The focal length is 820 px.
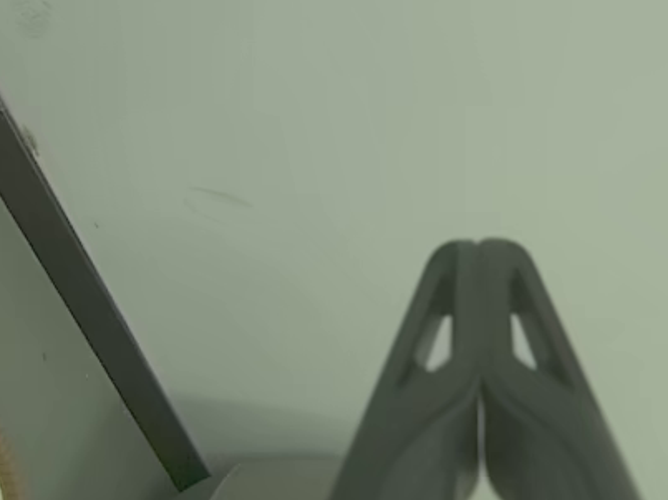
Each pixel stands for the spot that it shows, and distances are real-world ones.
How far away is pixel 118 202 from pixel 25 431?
0.654 feet

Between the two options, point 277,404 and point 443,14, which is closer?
point 443,14

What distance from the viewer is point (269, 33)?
1.793ft

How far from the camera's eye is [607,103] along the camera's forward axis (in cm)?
51.1

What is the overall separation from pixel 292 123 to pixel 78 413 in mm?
360

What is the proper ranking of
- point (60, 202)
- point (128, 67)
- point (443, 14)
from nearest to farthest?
point (443, 14) < point (128, 67) < point (60, 202)

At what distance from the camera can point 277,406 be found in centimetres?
81.8

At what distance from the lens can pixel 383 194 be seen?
24.13 inches

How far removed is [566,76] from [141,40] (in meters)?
0.293

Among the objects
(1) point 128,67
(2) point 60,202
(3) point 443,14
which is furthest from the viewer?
(2) point 60,202

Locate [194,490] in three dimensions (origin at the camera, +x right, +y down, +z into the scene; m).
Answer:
(-0.119, 0.212, 0.783)

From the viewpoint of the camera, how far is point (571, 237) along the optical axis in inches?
23.35

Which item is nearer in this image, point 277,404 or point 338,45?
point 338,45

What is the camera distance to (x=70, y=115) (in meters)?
0.643

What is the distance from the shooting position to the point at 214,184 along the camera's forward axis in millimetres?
651

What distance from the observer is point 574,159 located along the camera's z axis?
54.6 cm

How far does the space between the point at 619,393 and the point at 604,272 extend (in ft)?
0.454

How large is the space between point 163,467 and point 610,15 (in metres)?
0.663

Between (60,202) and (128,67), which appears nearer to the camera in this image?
(128,67)

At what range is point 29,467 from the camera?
72.2 cm

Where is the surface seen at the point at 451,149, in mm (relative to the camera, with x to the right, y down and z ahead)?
(83, -71, 569)

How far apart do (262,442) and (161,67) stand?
16.70 inches

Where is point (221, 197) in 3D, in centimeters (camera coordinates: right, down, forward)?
(-8.6, -4.2, 65.9)
